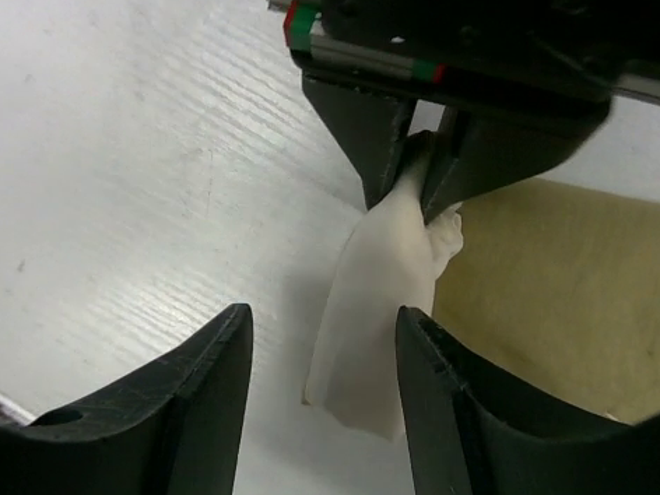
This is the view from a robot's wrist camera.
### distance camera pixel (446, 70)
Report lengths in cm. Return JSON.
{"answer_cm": 10.0}

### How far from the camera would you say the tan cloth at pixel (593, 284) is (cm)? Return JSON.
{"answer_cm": 18.5}

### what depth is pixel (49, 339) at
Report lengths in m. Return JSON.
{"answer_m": 0.191}

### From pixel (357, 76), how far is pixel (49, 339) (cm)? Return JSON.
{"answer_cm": 15.0}

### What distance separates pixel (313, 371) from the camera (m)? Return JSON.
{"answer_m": 0.174}

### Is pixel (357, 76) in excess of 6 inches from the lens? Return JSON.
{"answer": false}

